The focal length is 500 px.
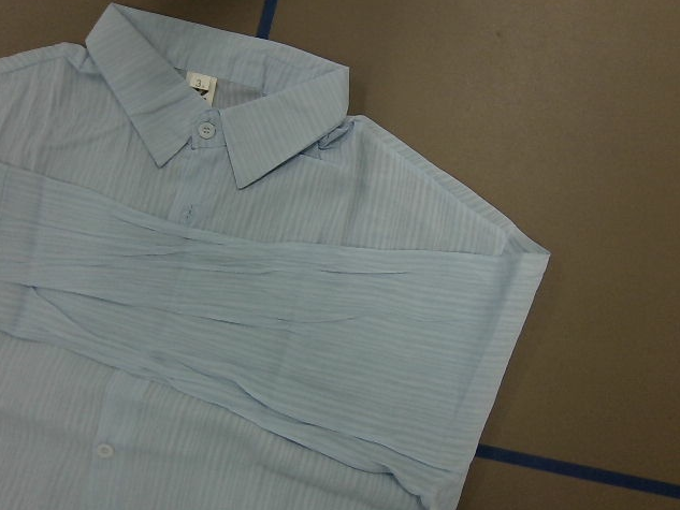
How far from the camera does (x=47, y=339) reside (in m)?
0.38

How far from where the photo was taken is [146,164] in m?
0.39

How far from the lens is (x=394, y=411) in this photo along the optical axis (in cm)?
36.6

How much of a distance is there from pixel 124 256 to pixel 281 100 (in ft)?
0.56

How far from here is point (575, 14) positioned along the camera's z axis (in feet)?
1.29

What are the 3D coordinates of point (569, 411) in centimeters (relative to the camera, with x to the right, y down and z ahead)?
(17.1, 11.6, 36.9)

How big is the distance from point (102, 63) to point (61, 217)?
12.5cm

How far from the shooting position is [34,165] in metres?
0.39

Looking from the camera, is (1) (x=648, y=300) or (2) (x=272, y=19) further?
(2) (x=272, y=19)

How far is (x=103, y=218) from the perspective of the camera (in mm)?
386

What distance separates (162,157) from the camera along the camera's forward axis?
0.39 metres

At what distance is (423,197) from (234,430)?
0.738 feet

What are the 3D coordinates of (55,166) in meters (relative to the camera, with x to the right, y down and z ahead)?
(-0.224, -0.069, 0.390)

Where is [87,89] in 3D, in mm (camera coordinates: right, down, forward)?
(-202, -132, 396)

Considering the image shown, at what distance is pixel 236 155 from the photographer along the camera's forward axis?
0.39m

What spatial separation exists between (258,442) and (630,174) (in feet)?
1.14

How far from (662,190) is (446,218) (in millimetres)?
168

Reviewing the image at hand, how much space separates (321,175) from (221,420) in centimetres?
19.8

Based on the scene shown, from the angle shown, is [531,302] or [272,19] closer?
[531,302]

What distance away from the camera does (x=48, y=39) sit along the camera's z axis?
1.315ft
